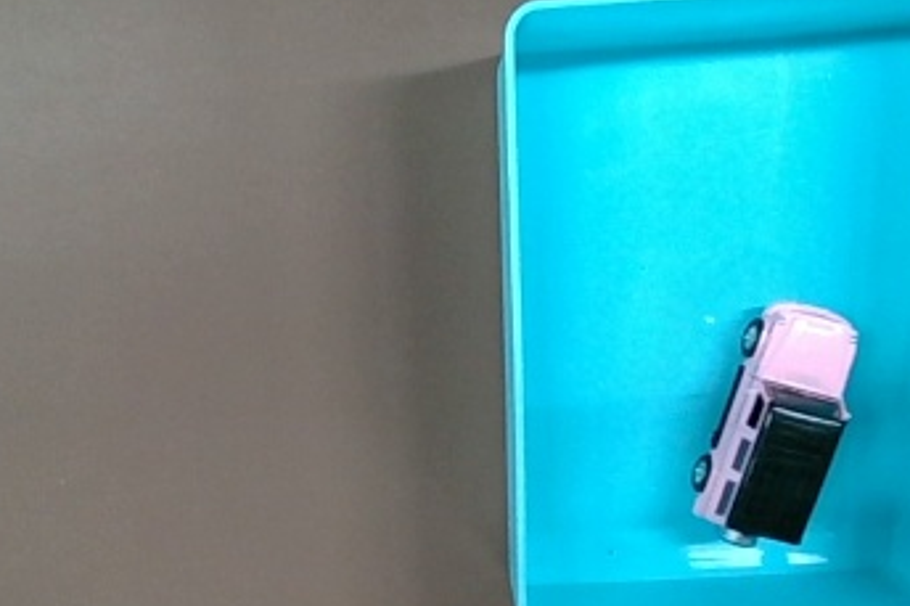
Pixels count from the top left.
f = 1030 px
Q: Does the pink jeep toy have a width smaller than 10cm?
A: yes
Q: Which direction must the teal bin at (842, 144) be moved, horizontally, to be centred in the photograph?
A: left
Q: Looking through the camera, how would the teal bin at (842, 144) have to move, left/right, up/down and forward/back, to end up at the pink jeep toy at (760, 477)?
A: left 3.9cm, down 16.2cm and forward 0.3cm
